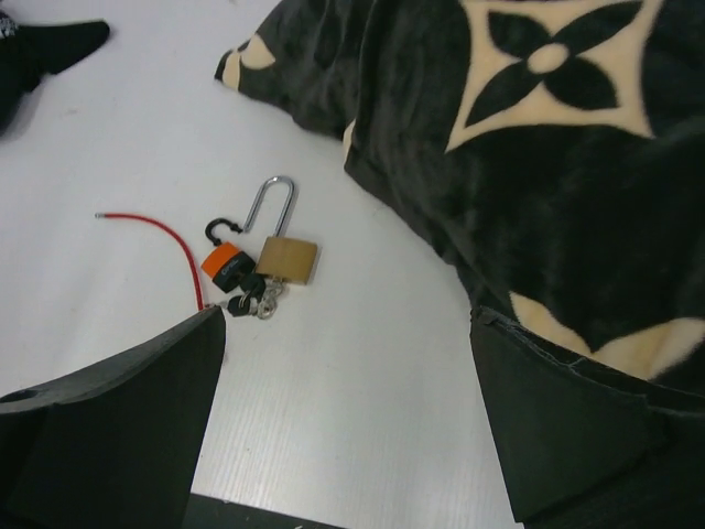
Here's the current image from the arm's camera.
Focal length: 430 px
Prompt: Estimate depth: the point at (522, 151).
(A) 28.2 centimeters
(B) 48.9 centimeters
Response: A

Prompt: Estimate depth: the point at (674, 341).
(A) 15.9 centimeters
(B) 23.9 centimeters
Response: B

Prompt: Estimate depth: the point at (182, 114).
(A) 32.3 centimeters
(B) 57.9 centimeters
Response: B

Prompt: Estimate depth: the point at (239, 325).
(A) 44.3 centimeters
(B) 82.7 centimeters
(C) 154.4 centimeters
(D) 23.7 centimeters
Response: A

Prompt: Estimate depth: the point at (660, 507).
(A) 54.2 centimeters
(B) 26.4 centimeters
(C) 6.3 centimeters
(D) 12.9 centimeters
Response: C

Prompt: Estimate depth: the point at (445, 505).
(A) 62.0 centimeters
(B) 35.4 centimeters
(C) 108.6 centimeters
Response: B

